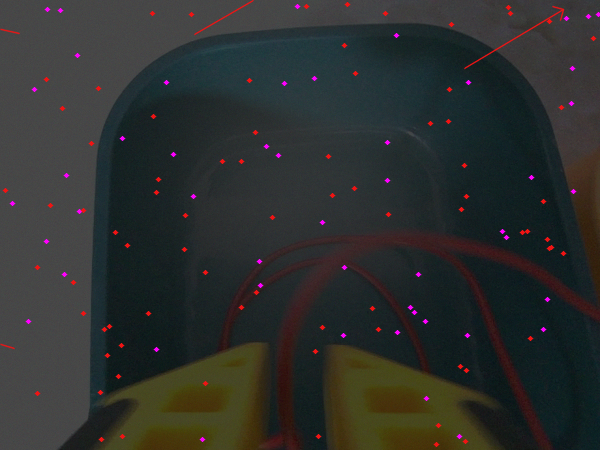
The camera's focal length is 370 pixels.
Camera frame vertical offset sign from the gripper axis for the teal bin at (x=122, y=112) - up
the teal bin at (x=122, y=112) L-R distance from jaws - left: 6.3 cm
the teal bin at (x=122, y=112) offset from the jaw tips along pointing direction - 6.6 cm
